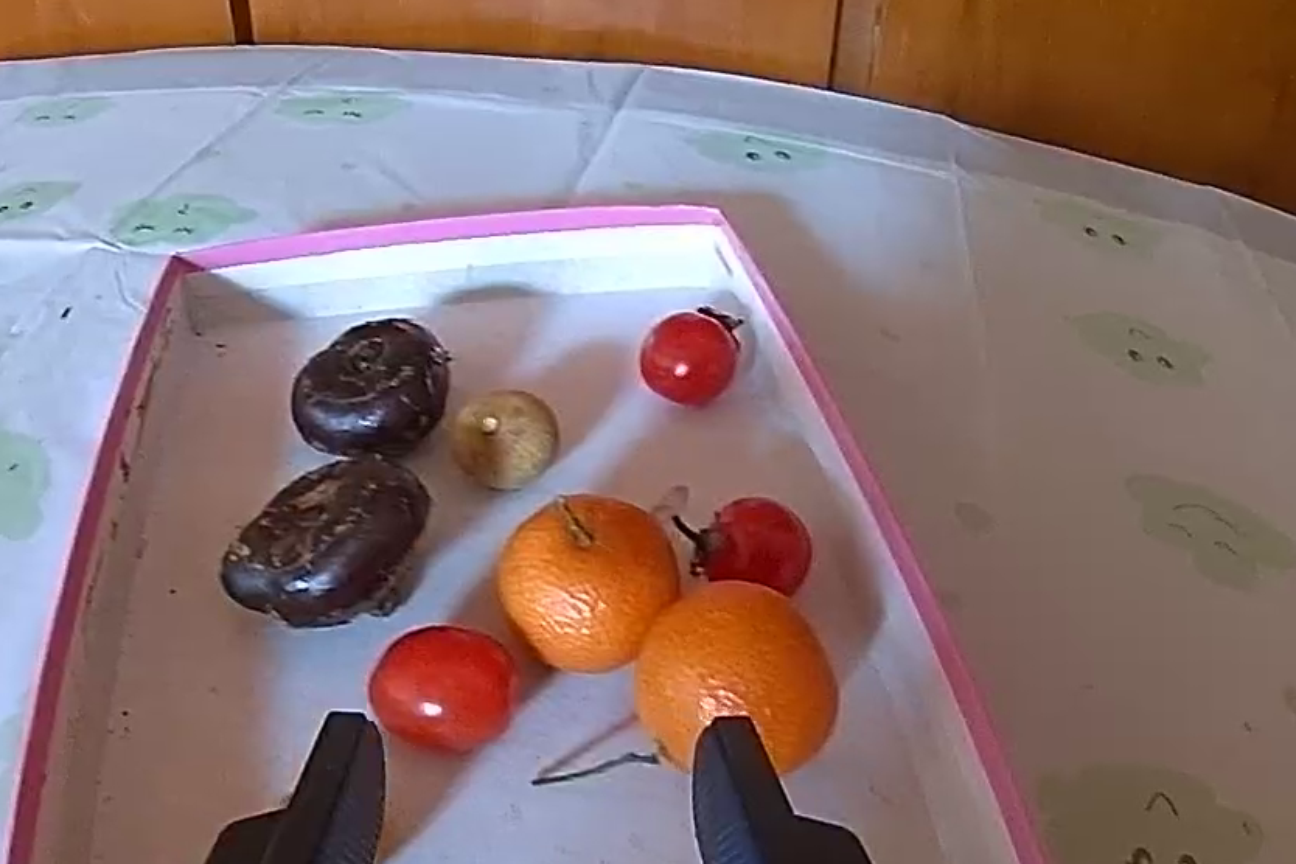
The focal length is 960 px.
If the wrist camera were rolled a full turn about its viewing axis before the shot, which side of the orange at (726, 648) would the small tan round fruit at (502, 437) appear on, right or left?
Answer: left
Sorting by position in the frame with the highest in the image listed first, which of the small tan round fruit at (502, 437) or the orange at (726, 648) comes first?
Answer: the small tan round fruit
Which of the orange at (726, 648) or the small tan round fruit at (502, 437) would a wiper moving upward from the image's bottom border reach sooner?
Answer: the orange
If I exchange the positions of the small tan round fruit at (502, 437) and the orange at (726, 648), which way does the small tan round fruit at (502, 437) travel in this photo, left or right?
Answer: right
